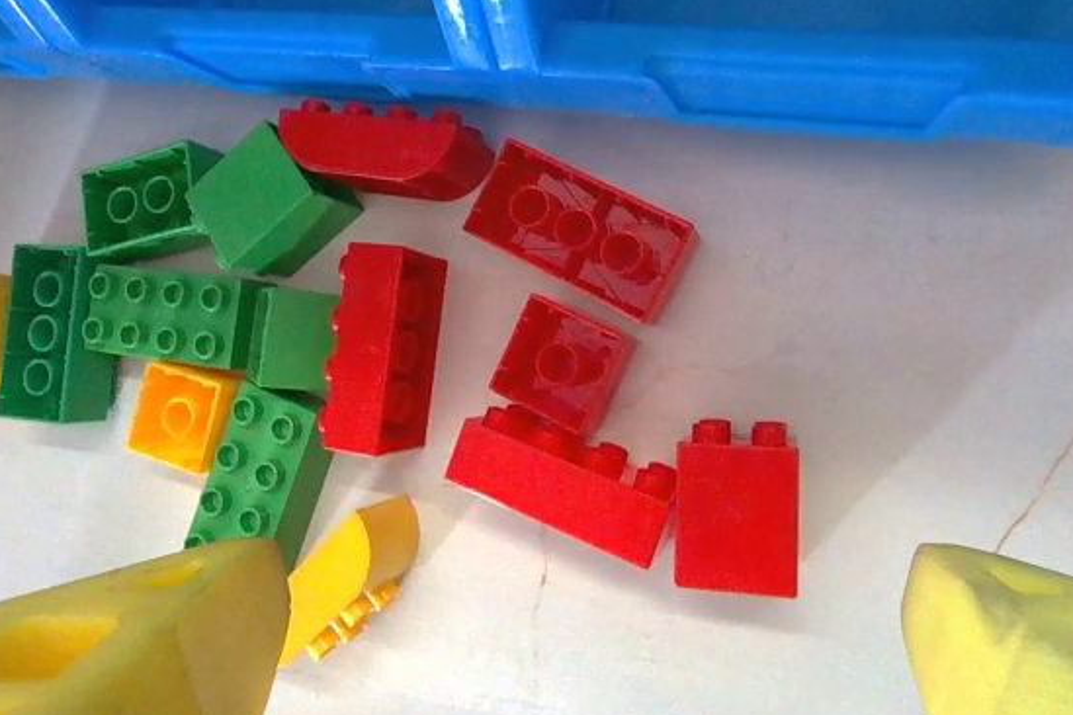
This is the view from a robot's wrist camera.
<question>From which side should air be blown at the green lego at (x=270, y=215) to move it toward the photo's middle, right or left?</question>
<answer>left</answer>
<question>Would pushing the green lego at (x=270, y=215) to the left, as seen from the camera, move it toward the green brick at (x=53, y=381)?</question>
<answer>yes</answer>
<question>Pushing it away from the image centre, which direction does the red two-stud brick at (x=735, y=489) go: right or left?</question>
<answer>right</answer>
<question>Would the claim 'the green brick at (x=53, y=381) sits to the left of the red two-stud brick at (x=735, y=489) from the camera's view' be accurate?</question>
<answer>yes</answer>
